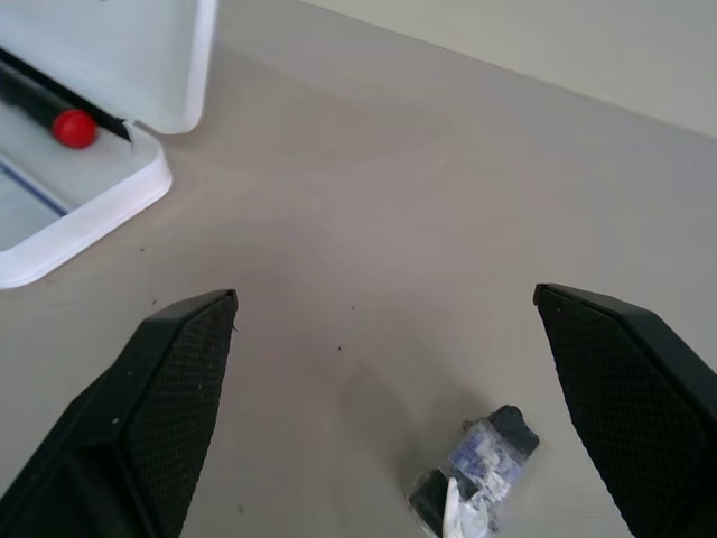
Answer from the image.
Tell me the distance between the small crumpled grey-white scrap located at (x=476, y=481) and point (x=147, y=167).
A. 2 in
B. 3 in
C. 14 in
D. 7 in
D.

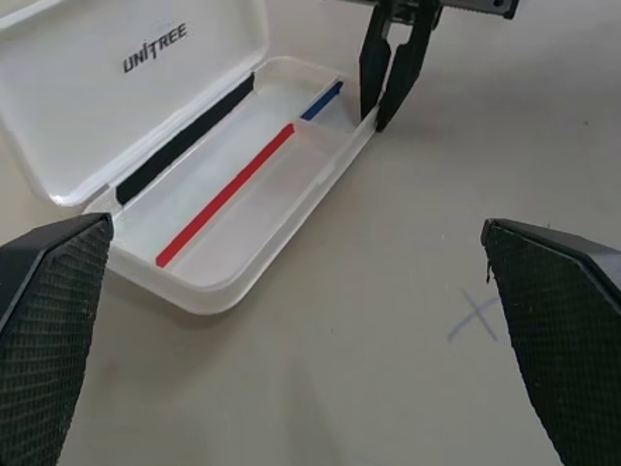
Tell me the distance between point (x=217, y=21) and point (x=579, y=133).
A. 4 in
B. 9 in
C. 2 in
B.

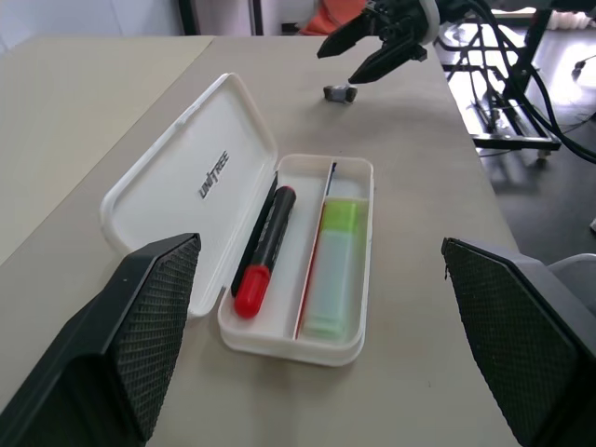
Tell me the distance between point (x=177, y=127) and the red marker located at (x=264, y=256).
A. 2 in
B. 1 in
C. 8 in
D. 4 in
D.

